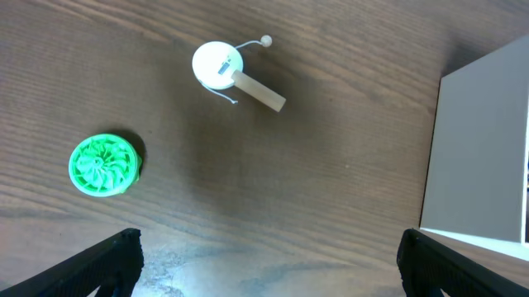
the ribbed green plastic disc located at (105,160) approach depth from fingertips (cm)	12.1
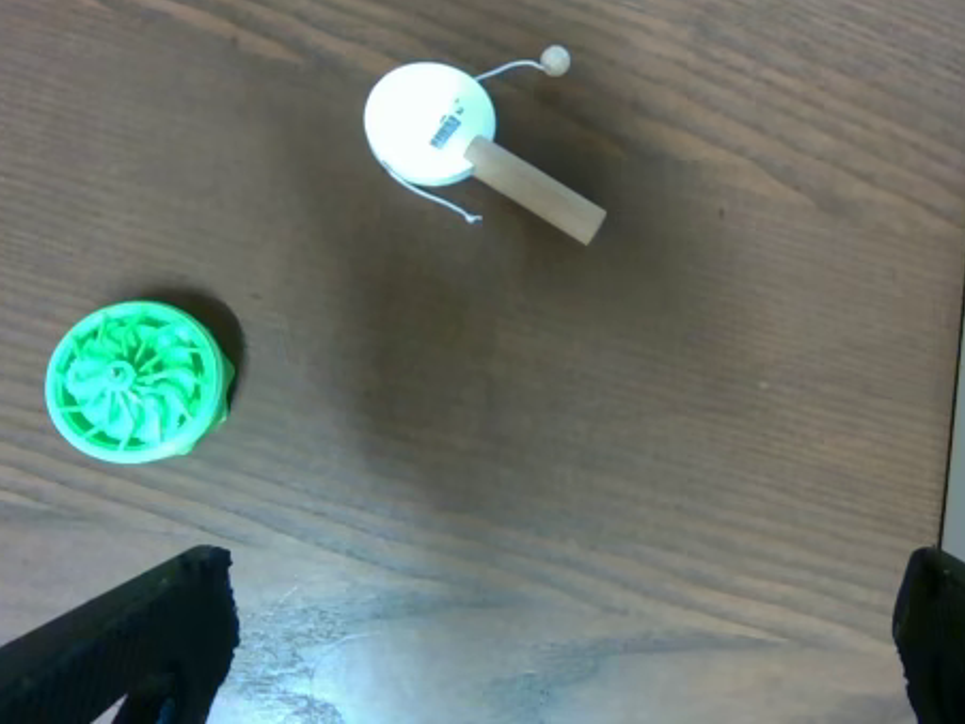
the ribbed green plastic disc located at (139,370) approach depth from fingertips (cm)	12.1
